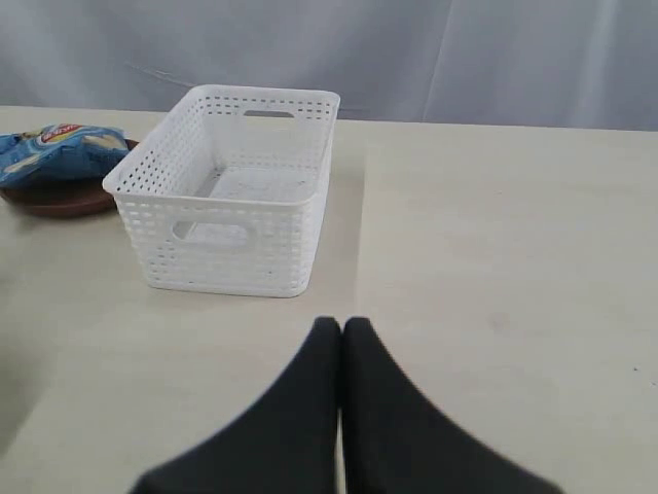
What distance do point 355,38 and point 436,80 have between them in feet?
0.584

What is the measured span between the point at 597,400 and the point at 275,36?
856mm

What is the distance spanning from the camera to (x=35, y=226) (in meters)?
0.459

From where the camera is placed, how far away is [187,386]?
0.321 meters

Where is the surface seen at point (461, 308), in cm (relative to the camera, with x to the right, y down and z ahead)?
(10.0, 6.1, 38.1)

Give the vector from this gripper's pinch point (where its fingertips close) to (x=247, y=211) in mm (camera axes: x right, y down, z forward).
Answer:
(-54, -44, 208)

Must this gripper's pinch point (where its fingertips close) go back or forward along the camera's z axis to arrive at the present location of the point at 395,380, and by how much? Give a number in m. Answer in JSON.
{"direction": "back", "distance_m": 0.033}

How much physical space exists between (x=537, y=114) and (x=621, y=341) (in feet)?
2.382

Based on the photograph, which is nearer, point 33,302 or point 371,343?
point 371,343

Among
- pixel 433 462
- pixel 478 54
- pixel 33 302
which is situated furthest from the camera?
pixel 478 54

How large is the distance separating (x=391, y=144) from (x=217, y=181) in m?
0.218

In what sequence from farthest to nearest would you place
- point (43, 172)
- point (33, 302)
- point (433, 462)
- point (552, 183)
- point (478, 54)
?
point (478, 54) → point (552, 183) → point (43, 172) → point (33, 302) → point (433, 462)

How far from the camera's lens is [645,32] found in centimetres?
88.4

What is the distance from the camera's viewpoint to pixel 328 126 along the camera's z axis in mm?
466

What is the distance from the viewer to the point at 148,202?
13.09 inches

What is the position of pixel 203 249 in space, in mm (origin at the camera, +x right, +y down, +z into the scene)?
(-88, 16, 358)

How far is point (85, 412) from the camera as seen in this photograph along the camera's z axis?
12.01 inches

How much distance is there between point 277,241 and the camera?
0.345 m

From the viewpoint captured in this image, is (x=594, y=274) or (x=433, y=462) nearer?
(x=433, y=462)

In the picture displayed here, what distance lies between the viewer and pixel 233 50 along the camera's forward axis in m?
0.993

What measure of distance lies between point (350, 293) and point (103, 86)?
0.857 meters

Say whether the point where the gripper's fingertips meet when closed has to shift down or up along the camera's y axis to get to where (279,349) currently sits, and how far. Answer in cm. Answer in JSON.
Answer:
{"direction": "down", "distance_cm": 4.9}

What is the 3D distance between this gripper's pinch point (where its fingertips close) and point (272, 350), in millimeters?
234

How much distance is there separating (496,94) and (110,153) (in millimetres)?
751

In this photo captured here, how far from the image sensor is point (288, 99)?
1.653 ft

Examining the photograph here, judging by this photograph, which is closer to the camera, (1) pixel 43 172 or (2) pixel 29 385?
(2) pixel 29 385

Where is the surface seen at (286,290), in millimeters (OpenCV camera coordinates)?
(-31, 48, 380)
